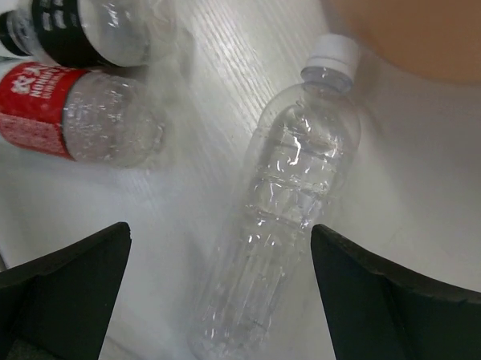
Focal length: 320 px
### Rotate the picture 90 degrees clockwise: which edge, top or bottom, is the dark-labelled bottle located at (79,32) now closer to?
Top.

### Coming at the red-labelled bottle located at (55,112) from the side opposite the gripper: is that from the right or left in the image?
Left.

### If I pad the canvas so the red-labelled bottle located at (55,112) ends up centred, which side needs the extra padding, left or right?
Left.

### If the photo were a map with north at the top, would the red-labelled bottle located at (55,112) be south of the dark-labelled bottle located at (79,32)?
Yes.

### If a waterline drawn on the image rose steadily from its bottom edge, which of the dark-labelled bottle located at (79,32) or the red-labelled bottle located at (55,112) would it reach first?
The red-labelled bottle.

